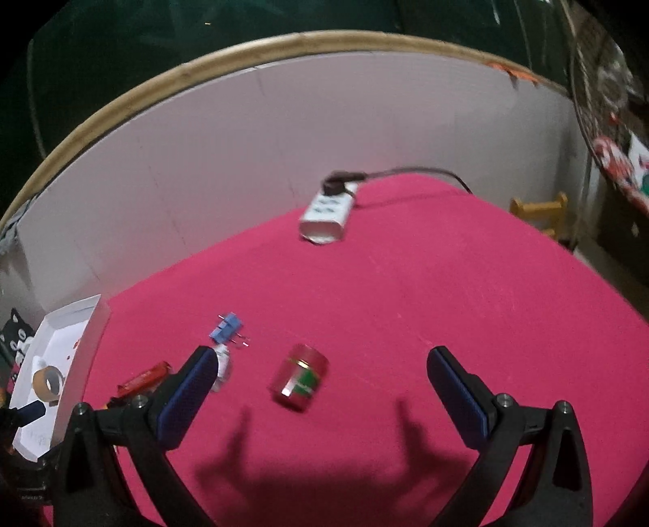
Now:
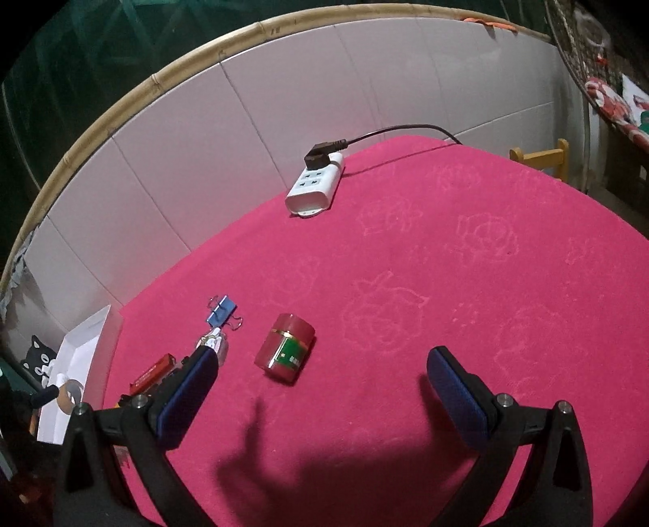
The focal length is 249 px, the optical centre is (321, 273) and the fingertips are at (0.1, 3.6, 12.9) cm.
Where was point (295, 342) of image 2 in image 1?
[311, 372]
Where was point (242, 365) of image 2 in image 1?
[249, 385]
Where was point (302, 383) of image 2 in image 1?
[314, 411]
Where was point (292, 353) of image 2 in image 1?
[307, 383]
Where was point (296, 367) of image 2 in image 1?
[310, 396]
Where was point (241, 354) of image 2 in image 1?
[248, 375]
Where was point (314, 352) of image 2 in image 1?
[326, 383]
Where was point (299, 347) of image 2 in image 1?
[314, 377]
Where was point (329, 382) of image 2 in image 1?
[340, 412]
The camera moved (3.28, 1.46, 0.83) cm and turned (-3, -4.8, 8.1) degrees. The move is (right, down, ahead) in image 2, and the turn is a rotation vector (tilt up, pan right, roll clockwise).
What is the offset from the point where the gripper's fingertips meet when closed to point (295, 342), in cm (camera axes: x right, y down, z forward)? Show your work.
In image 1: (311, 372)
Lens distortion: small
Corrected for the turn = (311, 372) rotated by (3, 4.8, -8.1) degrees = (345, 356)
Parallax in x = 345 − 295 = 50 px
Pixels from centre = 345 − 321 = 24 px
Depth = (focal length × move right − pixels from centre × move ahead) ÷ parallax = (249 × 3.28 − 24 × 0.83) ÷ 50 = (816.72 − 19.92) ÷ 50 = 796.8 ÷ 50 = 15.9 cm
Right of the camera = (x − centre x) × depth ÷ focal length = (295 − 321) × 15.9 ÷ 249 = -1.7 cm
Down from the camera = (y − centre y) × depth ÷ focal length = (342 − 273) × 15.9 ÷ 249 = 4.4 cm
Offset = (right, down, depth) − fingertips = (-1.7, 4.4, 15.9) − (0.1, 3.6, 12.9) = (-1.8, 0.8, 3.0) cm
Between the fingers? no
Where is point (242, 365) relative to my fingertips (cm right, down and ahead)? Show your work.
In image 1: (249, 385)
Lens distortion: large, but it mostly cancels out here
Corrected for the turn = (249, 385) rotated by (3, 4.8, -8.1) degrees = (287, 375)
Parallax in x = 287 − 242 = 45 px
Pixels from centre = 287 − 321 = -34 px
Depth = (focal length × move right − pixels from centre × move ahead) ÷ parallax = (249 × 3.28 − (-34) × 0.83) ÷ 45 = (816.72 − (-28.22)) ÷ 45 = 844.94 ÷ 45 = 18.8 cm
Right of the camera ≈ -6.5 cm
Down from the camera ≈ 7.5 cm
Offset = (right, down, depth) − fingertips = (-6.5, 7.5, 18.8) − (0.1, 3.6, 12.9) = (-6.6, 3.9, 5.9) cm
Between the fingers? no
